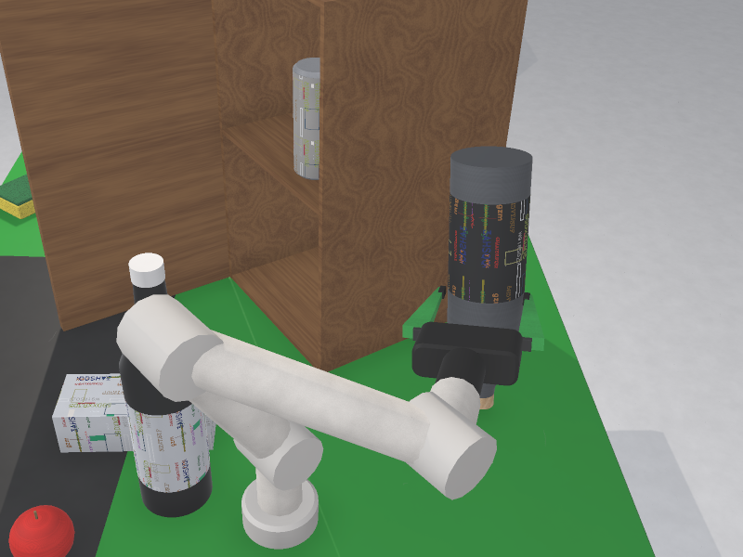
Input: Estimate depth: the bottle @ x=163, y=423. (Unit: centimetres)
Output: approximately 80.8 cm
Input: Please give distance of the spot at pixel x=154, y=70 from the bottle @ x=163, y=423. (Unit: centimetres)
Output: approximately 44.2 cm
Input: Between the spot at pixel x=241, y=432 and the spot at pixel x=377, y=321, what's closest to the camera?
Output: the spot at pixel x=241, y=432
